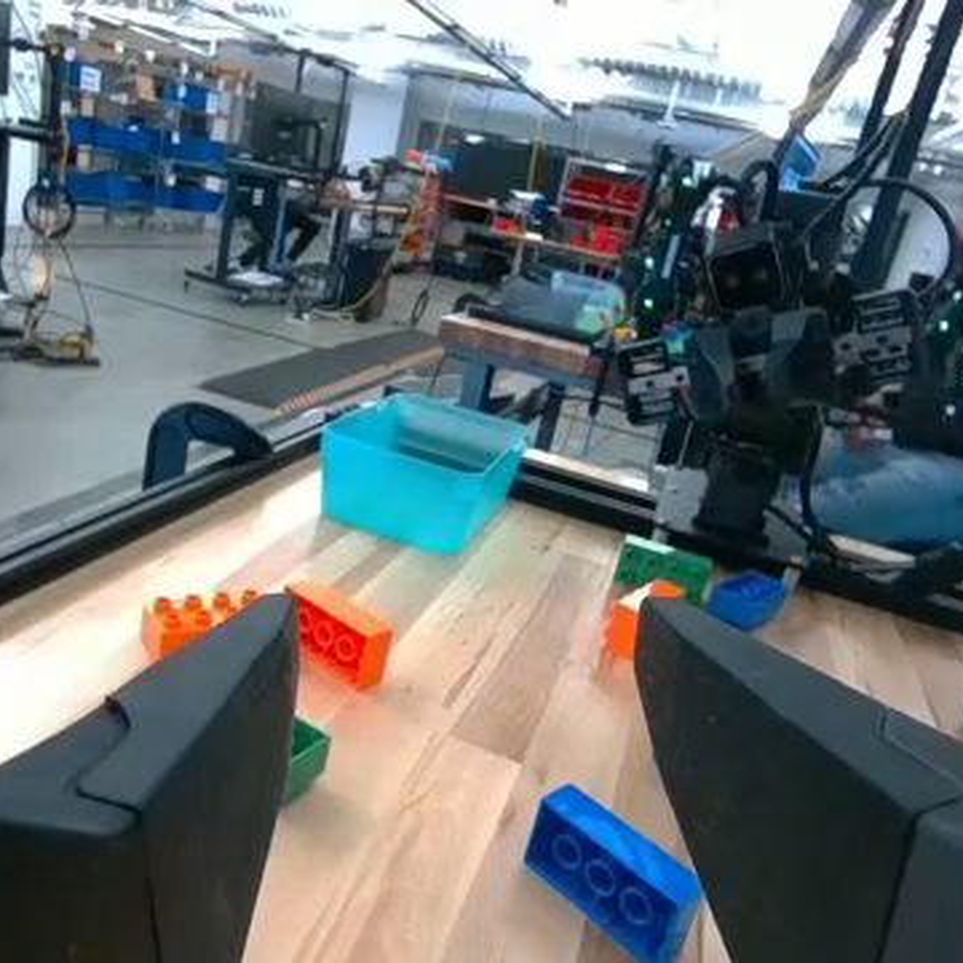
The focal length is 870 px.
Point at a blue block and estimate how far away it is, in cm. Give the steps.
Location: (597, 860)
Opposite edges: (583, 911), (639, 836)
Apparent span = sqrt((639 - 583)**2 + (911 - 836)**2) = 94 px
Physical span ~ 3.6 cm
Depth = focal length * physical span / apparent span = 870 * 3.6 / 94 = 33.3 cm
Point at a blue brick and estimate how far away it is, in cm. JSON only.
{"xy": [747, 600], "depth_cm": 61.0}
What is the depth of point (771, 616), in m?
0.637
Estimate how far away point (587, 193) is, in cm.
466.0
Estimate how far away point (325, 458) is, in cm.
64.6
